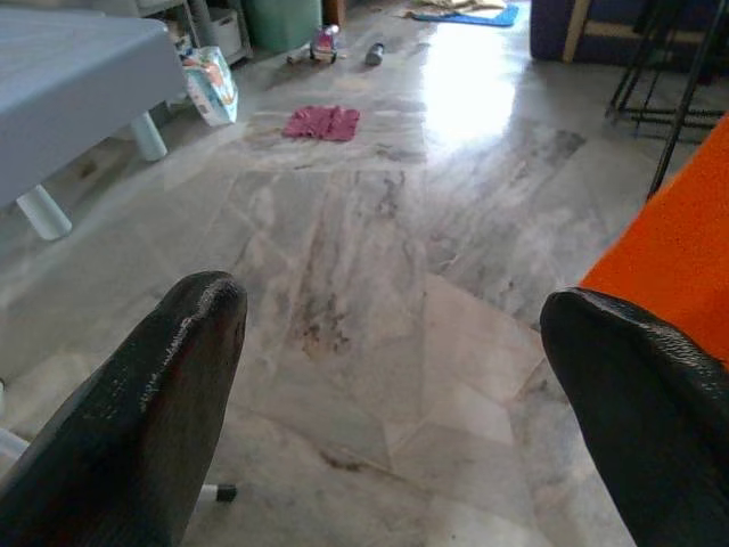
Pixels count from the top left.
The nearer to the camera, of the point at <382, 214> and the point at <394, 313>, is the point at <394, 313>.
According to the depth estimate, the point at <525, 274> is 1.17 meters from the camera.
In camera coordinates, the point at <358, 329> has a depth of 1.06 meters.
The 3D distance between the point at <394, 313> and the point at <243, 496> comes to 0.49 meters.
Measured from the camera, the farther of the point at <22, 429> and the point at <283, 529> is the point at <22, 429>.
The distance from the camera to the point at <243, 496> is 0.82 meters.
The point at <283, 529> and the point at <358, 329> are 0.43 meters apart.
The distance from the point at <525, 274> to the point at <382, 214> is 0.44 meters.
